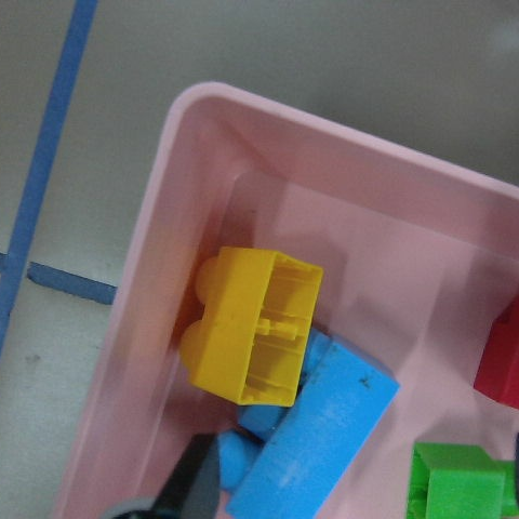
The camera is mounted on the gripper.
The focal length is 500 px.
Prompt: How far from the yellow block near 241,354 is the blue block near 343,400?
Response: About 58 millimeters apart.

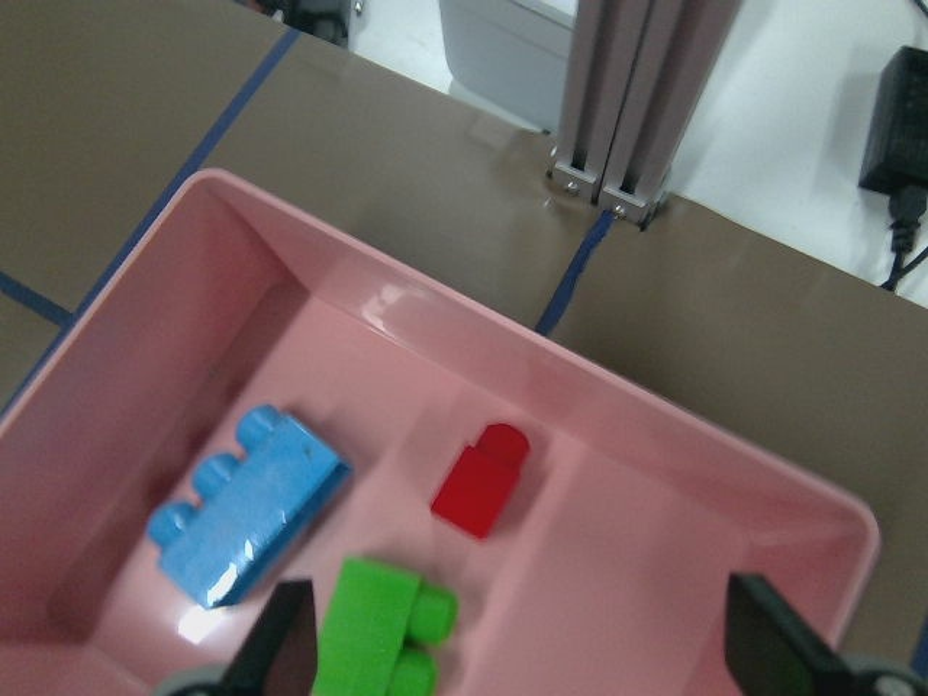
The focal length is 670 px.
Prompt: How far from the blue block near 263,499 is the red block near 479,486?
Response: About 105 millimeters apart.

